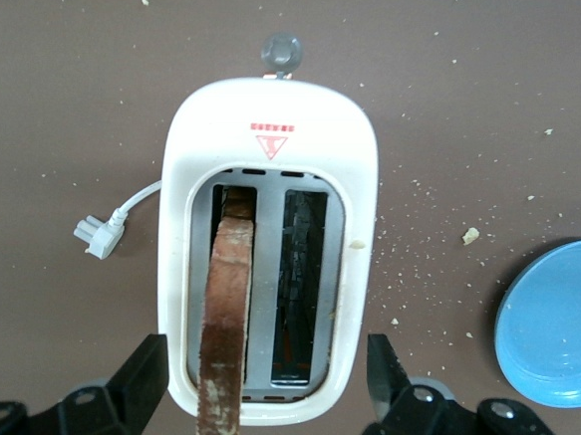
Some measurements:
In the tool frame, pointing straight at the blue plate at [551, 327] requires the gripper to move down.
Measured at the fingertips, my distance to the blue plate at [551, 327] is 408mm.
